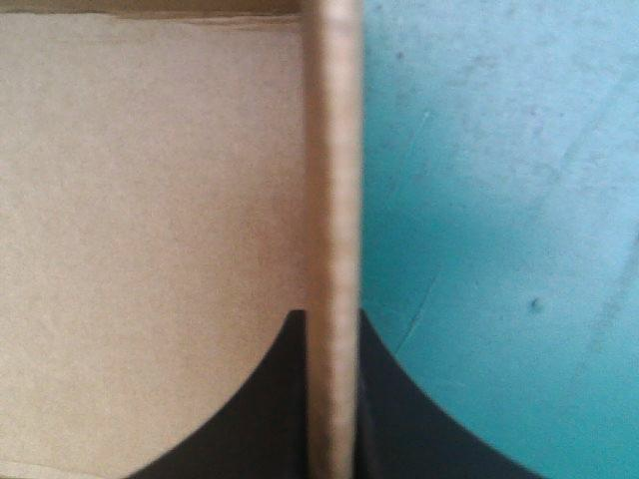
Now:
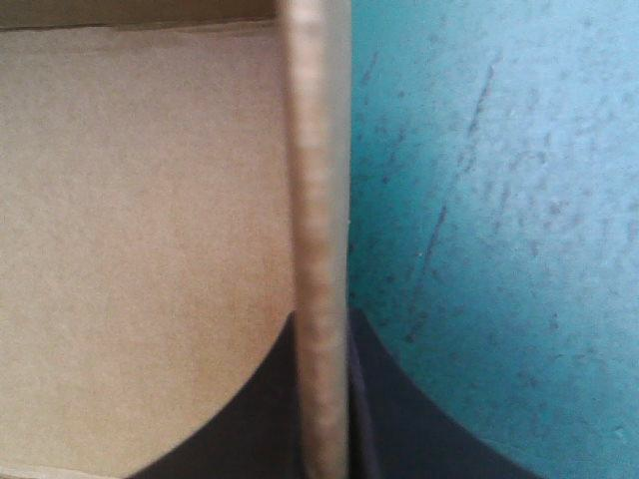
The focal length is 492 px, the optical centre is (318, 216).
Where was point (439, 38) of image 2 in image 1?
out of view
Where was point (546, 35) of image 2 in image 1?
out of view
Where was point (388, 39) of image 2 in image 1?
out of view
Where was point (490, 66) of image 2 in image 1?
out of view
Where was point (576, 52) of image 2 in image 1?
out of view
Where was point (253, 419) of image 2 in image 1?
on the gripper
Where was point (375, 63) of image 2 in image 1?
out of view
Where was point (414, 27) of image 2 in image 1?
out of view
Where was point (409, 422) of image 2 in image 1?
on the gripper
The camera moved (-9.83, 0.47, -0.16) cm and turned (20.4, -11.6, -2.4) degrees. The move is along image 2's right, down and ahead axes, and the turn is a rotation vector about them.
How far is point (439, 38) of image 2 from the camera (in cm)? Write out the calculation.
Match in image 1: out of view, so can't triangulate
Depth ≈ 19.5 cm
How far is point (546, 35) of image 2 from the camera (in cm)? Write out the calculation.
Match in image 1: out of view, so can't triangulate
Depth ≈ 18.1 cm
